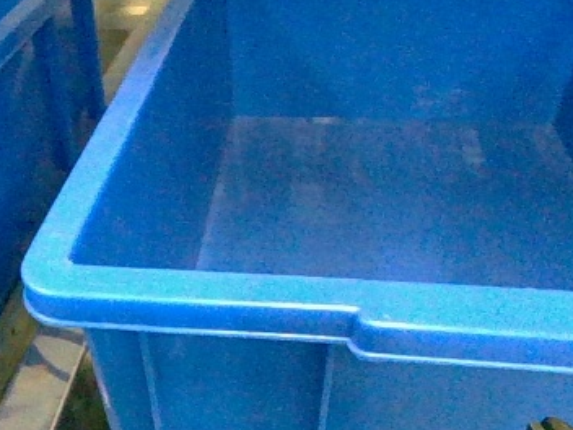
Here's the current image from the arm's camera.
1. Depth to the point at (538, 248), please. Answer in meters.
around 0.531 m
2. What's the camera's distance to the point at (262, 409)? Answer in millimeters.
around 251 mm
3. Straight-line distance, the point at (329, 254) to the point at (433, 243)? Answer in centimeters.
around 8.5 cm
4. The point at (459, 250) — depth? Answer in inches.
around 20.8 in
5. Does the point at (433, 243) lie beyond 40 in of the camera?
no
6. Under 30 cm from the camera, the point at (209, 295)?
yes
